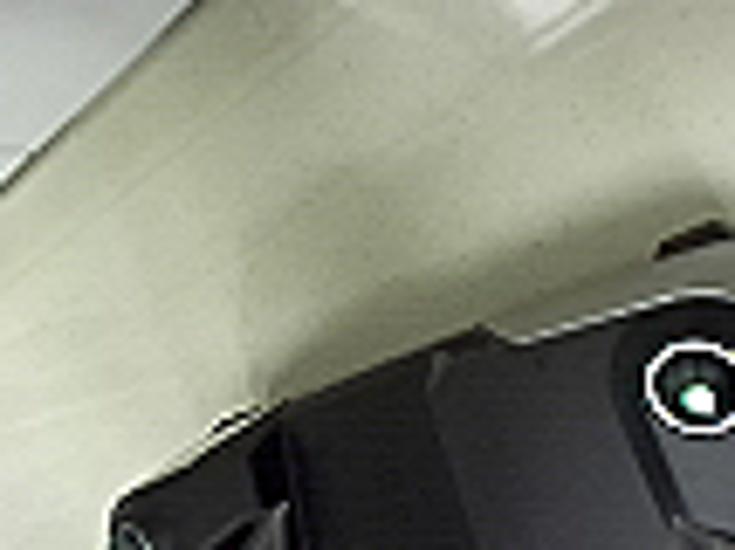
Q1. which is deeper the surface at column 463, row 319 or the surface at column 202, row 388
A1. The surface at column 202, row 388.

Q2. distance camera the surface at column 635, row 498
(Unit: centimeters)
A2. 37.1 cm.

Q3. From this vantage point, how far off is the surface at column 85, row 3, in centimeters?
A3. 73.3 cm.

